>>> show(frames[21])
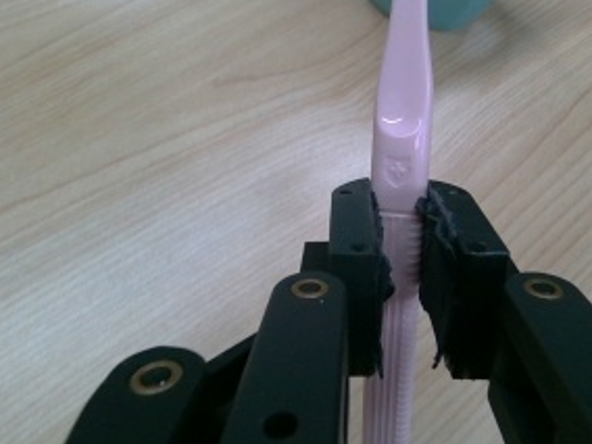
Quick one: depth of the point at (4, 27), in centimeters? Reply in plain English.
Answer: 19.4 cm, roughly.
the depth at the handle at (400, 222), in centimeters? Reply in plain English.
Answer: It's 9.7 cm away.
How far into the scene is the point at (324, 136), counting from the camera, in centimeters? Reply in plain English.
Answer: Looks like 19.5 cm.
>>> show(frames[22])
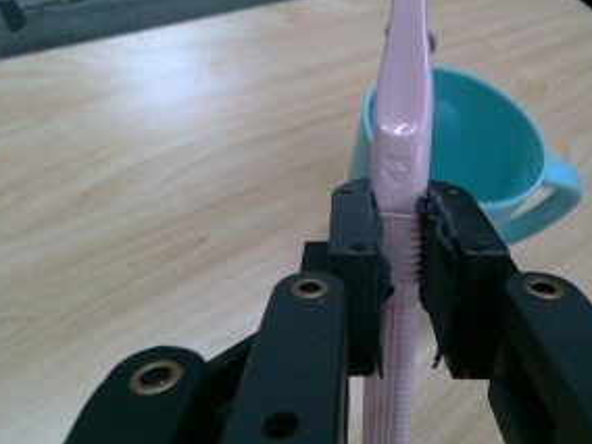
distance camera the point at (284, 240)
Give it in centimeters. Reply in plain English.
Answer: It's 27.3 cm away.
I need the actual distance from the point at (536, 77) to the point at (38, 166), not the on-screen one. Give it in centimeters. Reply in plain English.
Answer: Around 40.3 cm, point to point.
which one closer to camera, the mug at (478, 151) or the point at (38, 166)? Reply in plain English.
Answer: That's the mug at (478, 151).
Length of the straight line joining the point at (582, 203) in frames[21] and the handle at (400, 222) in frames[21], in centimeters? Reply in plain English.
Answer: Best guess: 15.3 cm.
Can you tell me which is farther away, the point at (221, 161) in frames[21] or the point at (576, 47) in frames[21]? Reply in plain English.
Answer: The farther one is the point at (576, 47) in frames[21].
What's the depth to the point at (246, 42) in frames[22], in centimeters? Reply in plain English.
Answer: Around 36.7 cm.
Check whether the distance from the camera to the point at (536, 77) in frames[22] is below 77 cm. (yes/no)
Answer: yes
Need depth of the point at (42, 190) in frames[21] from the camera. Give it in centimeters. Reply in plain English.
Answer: Close to 17.8 cm.
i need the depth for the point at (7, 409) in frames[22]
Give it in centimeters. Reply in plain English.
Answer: The point at (7, 409) in frames[22] sits about 21.4 cm away.
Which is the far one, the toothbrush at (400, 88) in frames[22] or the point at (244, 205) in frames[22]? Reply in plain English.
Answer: My answer is the point at (244, 205) in frames[22].
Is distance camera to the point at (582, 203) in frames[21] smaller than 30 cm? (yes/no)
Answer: yes
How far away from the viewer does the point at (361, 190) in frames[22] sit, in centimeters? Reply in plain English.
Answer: Maybe 9.8 cm.
